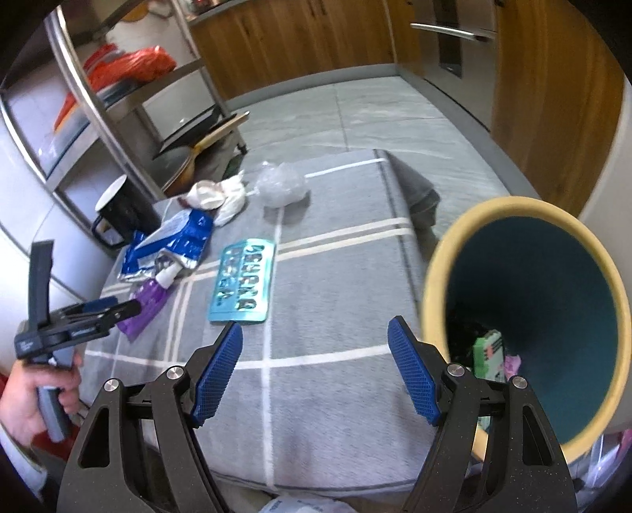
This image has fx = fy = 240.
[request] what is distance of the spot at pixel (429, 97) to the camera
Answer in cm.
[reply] 87 cm
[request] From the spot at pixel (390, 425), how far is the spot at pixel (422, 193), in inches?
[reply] 14 in
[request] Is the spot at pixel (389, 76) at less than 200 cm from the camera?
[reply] Yes
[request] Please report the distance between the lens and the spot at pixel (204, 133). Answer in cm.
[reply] 69 cm
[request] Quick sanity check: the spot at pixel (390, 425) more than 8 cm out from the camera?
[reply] Yes
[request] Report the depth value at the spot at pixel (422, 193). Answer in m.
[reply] 0.37 m
